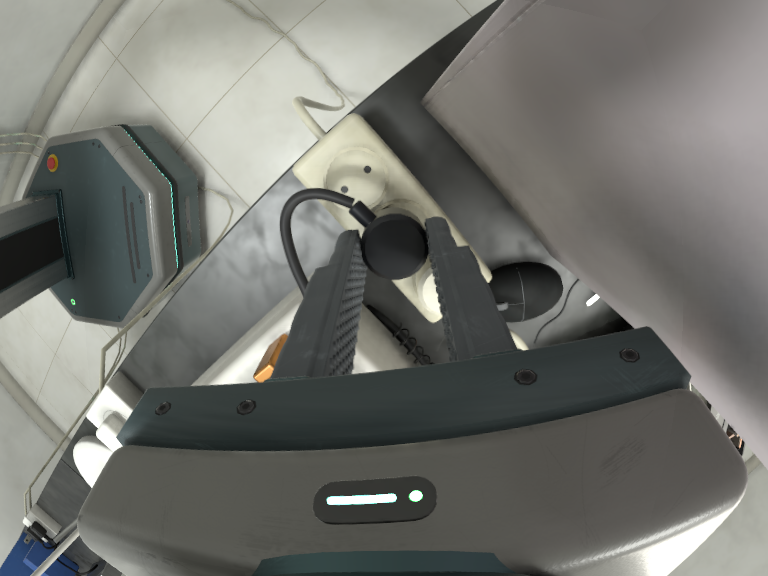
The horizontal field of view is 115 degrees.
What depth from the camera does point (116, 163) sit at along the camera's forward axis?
715 millimetres

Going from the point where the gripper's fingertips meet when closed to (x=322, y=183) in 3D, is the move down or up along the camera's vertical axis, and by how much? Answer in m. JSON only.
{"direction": "up", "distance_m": 0.041}

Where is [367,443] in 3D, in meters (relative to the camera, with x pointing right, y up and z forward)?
(-0.003, -0.028, 0.065)

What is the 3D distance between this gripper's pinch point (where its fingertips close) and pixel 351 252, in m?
0.040

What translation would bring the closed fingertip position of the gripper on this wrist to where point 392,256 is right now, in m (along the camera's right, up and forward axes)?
(-0.002, -0.008, -0.012)

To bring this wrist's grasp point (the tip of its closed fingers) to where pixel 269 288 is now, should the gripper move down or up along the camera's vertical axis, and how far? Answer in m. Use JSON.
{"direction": "down", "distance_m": 0.025}

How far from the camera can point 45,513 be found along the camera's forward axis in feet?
1.685

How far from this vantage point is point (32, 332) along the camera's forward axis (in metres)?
1.217

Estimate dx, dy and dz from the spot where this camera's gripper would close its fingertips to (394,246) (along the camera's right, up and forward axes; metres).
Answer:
(-0.001, -0.003, -0.014)

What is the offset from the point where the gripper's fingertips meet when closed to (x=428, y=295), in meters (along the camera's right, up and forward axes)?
(0.021, -0.029, 0.026)

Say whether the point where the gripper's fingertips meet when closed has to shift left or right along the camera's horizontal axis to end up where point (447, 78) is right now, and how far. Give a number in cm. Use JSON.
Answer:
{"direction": "right", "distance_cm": 1.8}

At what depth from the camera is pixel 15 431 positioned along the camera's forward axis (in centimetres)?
119.9

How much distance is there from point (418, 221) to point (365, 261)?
0.113 feet

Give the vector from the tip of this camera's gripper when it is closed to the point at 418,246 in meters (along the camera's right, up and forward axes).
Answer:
(0.012, -0.003, -0.014)

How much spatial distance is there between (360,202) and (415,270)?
1.79 inches

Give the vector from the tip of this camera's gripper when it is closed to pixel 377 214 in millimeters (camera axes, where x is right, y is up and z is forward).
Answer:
(-9, 15, -6)

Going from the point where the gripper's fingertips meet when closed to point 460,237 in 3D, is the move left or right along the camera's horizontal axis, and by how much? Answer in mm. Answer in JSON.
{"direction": "right", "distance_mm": 44}

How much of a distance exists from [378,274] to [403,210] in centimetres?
3.7

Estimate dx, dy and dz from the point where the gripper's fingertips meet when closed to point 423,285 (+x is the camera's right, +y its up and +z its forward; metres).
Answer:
(0.018, -0.023, 0.023)

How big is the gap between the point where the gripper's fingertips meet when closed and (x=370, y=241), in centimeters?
1.9
